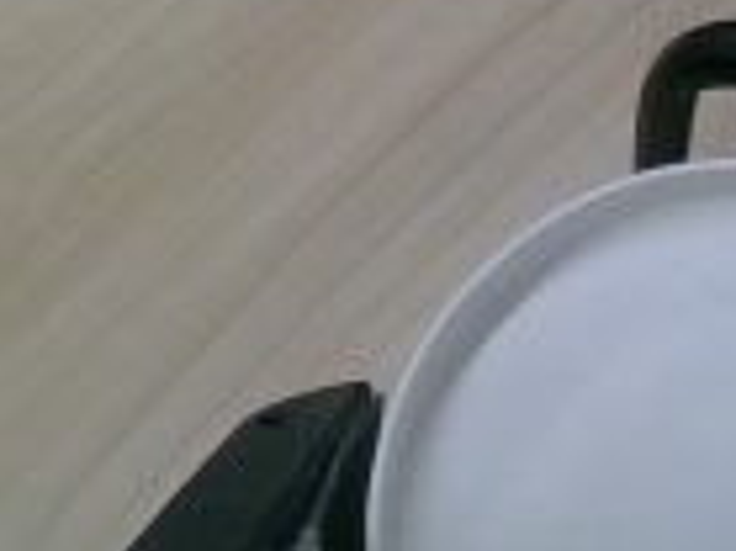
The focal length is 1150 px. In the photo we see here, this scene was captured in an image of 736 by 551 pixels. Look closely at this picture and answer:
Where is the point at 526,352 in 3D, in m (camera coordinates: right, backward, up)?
(0.011, -0.081, -0.005)

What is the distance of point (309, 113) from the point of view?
25.8 centimetres

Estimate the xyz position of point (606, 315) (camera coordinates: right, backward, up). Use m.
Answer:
(0.017, -0.080, -0.003)

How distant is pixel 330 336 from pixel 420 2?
79 mm

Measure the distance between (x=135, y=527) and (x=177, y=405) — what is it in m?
0.025

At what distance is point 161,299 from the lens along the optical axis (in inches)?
9.78

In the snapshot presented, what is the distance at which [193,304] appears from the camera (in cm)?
24.6

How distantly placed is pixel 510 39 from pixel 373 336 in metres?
0.073

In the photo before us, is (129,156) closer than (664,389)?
No

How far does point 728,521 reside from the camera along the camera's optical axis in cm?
7.3

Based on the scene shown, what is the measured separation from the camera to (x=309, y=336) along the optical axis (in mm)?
239

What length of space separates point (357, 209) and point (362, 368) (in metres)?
0.035

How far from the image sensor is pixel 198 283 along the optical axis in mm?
248

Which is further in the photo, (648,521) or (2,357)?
(2,357)

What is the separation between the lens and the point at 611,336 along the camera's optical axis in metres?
0.079

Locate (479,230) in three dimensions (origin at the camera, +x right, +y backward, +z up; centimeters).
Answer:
(2.4, -24.1, 0.9)

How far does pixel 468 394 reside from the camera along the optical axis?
8.2 centimetres

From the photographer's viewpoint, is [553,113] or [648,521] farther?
[553,113]

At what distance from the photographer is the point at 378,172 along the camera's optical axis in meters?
0.250

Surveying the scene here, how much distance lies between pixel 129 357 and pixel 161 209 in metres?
0.033
